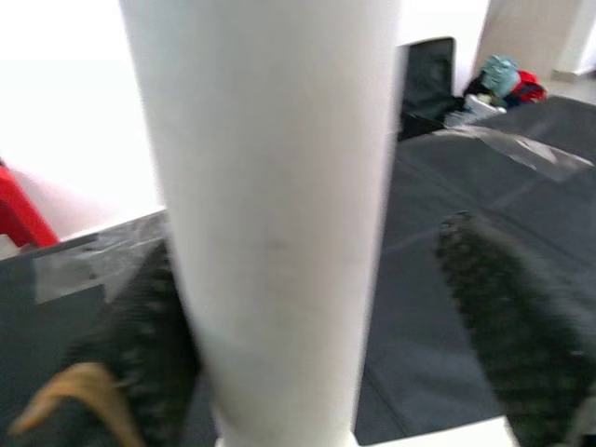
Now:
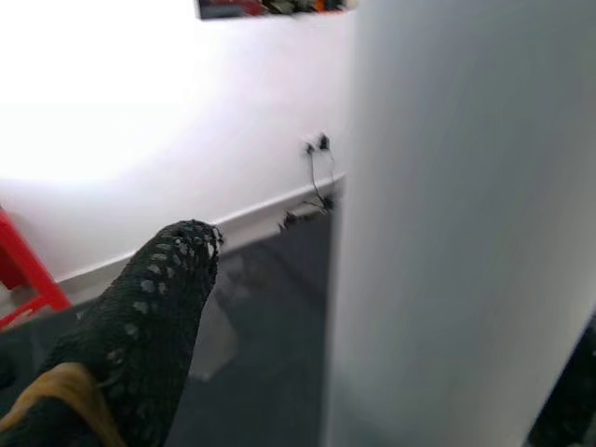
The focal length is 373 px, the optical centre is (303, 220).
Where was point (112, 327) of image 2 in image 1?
on the gripper
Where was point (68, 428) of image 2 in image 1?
on the gripper
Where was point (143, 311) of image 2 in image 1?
on the gripper
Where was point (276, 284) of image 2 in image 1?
hidden
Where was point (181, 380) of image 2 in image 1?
on the gripper
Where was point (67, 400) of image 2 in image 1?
on the gripper
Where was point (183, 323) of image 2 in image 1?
on the gripper
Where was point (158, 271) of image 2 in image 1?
on the gripper
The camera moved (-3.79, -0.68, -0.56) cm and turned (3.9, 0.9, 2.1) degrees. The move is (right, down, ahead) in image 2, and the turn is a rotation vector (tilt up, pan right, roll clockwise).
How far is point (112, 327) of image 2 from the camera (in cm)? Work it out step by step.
In image 1: it moves with the camera, so can't triangulate
Estimated depth ≈ 6.0 cm
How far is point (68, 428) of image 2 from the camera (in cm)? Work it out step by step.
In image 1: it moves with the camera, so can't triangulate
Estimated depth ≈ 5.4 cm
